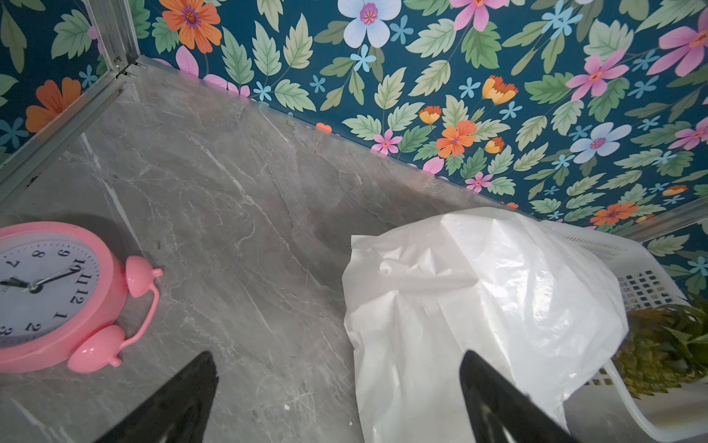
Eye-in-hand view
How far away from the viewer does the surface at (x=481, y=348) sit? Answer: 185 millimetres
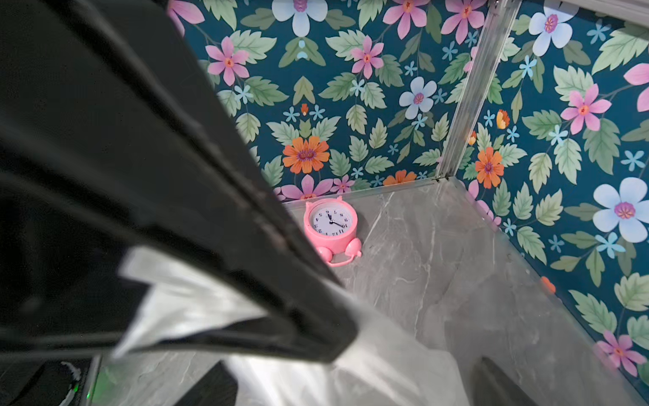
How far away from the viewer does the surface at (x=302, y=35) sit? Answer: 491 millimetres
